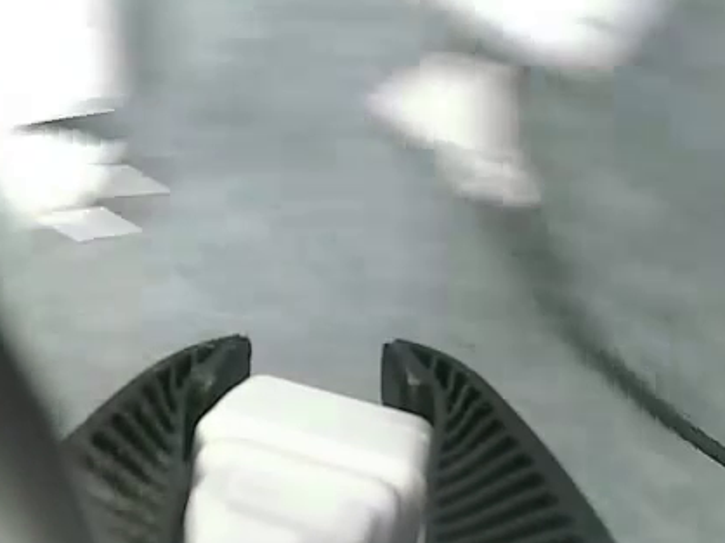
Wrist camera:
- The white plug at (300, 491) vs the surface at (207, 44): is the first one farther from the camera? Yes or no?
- No.
